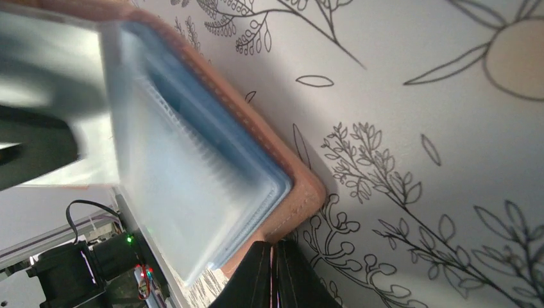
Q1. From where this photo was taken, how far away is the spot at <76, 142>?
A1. 9.5 centimeters

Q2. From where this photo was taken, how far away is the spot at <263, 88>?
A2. 7.7 centimeters

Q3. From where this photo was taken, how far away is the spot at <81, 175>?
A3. 11.6 centimeters

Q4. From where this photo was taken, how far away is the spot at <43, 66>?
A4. 9.0 centimeters

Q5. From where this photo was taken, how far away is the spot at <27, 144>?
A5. 8.7 centimeters

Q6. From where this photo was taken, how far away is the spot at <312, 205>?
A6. 7.4 centimeters

